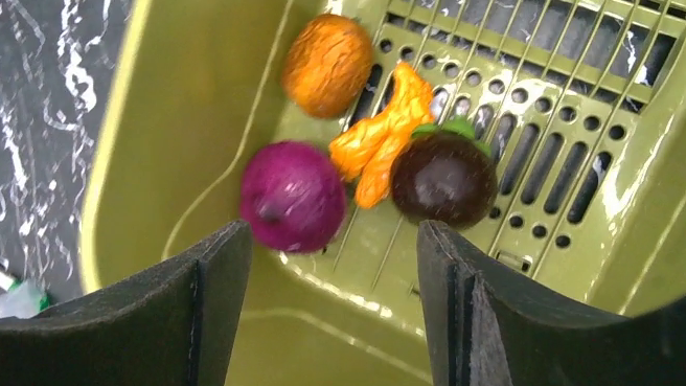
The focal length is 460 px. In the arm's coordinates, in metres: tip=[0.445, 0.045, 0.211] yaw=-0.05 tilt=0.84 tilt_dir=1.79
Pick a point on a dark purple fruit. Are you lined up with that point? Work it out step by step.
Dark purple fruit: pixel (441, 168)
Spot straight below the gripper: (399, 189)
Error right in the picture ≈ 0.025 m
Error up in the picture ≈ 0.012 m
Picture right, in the arm's axes = (cos(yaw), sin(yaw)) = (cos(-0.05), sin(-0.05)) = (0.999, -0.050)
Picture up, in the arm's axes = (-sin(yaw), cos(yaw)) = (0.050, 0.999)
Move = error right × picture right + error up × picture up = 0.025 × (0.999, -0.050) + 0.012 × (0.050, 0.999) = (0.026, 0.011) m
New position = tip + move = (0.445, 0.045) + (0.026, 0.011) = (0.471, 0.056) m
Distance to move = √(0.026² + 0.011²) = 0.028 m
Lined up (within 0.02 m)? 0.028 ≥ 0.02, so no
